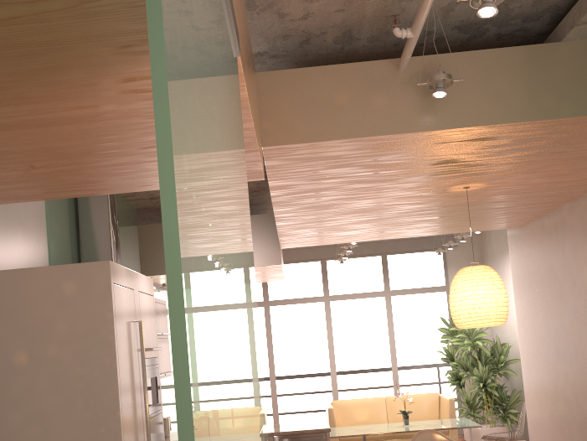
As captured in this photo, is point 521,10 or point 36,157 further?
point 521,10

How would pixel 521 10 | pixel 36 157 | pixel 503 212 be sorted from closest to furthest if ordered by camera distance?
pixel 36 157
pixel 521 10
pixel 503 212

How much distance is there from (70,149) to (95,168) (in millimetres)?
327

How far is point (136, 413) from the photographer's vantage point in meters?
4.12

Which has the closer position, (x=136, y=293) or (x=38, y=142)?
(x=38, y=142)

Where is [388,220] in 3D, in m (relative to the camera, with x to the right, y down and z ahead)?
(0.85, 0.00, 6.77)

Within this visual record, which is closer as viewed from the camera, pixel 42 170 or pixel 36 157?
pixel 36 157

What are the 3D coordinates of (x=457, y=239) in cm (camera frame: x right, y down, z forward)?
(275, 33, 1257)

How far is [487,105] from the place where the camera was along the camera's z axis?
3.94 meters

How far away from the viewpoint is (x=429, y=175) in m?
5.02

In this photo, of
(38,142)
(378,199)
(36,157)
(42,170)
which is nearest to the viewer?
(38,142)

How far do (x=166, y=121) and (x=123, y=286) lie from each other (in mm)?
3594

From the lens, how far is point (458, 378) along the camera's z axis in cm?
1160

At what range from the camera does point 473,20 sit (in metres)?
4.13

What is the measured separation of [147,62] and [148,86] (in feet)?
0.66

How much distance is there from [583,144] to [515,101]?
85 centimetres

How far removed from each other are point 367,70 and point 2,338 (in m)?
2.38

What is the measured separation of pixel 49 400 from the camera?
375cm

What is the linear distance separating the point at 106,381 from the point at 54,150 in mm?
1362

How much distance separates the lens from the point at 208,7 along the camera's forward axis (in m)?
1.21

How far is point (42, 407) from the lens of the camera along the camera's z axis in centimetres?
375

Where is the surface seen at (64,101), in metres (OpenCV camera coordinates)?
(-0.76, -0.39, 2.45)

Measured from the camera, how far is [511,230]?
8.44 meters
